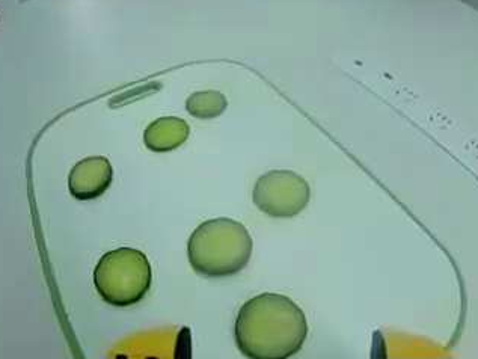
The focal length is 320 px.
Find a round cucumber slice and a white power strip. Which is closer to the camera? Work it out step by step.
Round cucumber slice: pixel (219, 245), depth: about 15.7 cm
White power strip: pixel (451, 131), depth: about 25.8 cm
Comparison: 15.7 < 25.8
Closer: round cucumber slice
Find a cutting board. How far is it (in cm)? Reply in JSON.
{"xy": [364, 269], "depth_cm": 16.3}
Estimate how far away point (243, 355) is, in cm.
12.8
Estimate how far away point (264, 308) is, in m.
0.14
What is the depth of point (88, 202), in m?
0.17
